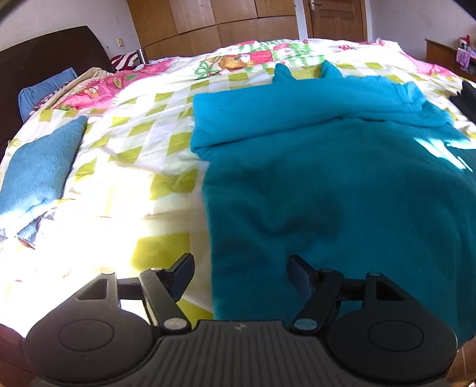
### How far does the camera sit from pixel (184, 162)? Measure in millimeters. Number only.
286

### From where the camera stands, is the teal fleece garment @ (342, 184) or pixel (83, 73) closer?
teal fleece garment @ (342, 184)

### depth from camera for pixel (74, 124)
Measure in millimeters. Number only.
430

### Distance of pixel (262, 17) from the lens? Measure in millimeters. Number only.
1619

